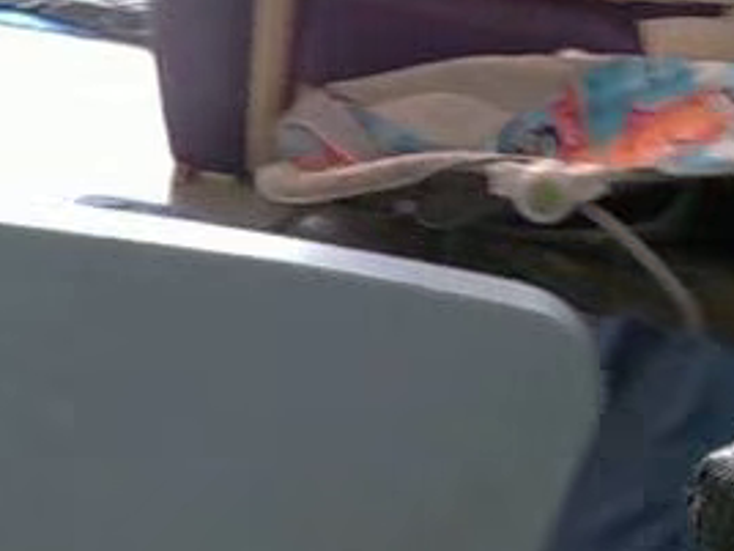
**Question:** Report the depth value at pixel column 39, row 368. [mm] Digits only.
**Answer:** 397

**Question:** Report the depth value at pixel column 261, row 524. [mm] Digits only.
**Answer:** 419

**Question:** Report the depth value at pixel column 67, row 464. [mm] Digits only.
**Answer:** 410

